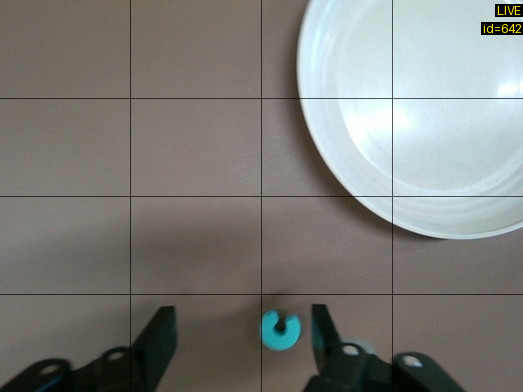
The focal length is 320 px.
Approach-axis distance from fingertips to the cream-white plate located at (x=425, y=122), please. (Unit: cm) 5.7
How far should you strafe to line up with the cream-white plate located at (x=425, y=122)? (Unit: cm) right by 11.8
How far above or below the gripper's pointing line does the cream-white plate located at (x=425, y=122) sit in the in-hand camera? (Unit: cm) up by 11.0
